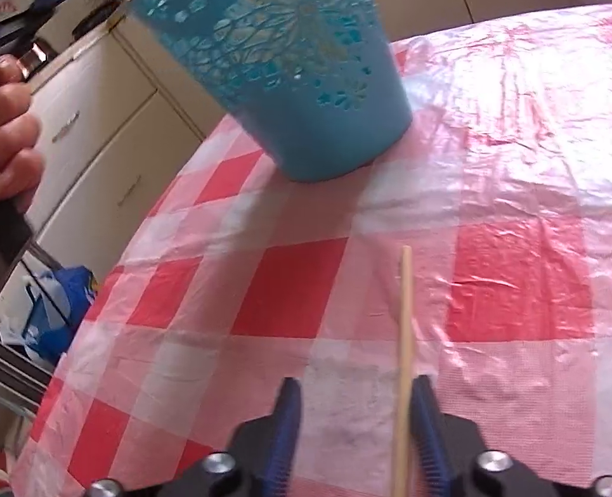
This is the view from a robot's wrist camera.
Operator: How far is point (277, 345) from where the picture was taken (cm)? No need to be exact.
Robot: 17
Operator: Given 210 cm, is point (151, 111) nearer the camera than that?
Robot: yes
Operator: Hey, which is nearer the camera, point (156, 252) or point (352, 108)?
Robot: point (352, 108)
